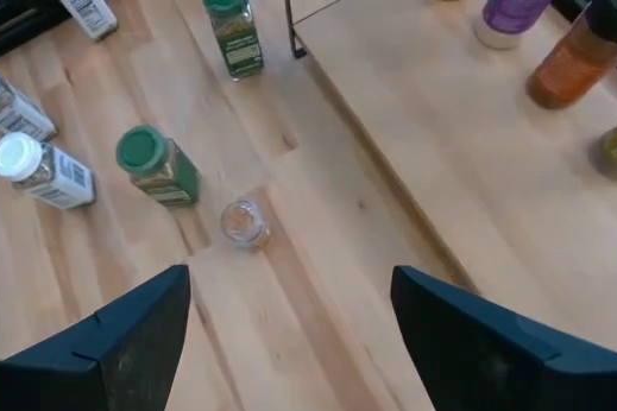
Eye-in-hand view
<question>Suppose the image is mirrored across its horizontal midline. Is the white cap seen at (18, 150) then right or left of centre?
A: left B: right</question>
<answer>A: left</answer>
<question>Picture this frame reflected across its vertical center line. On which side of the green-labelled jar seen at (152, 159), left or right, does the white cap seen at (18, 150) land?
A: left B: right</question>
<answer>B: right</answer>
<question>Where, right or left, would the green-labelled jar be in a left-right mirrored copy of the picture?
A: right B: left</question>
<answer>A: right</answer>
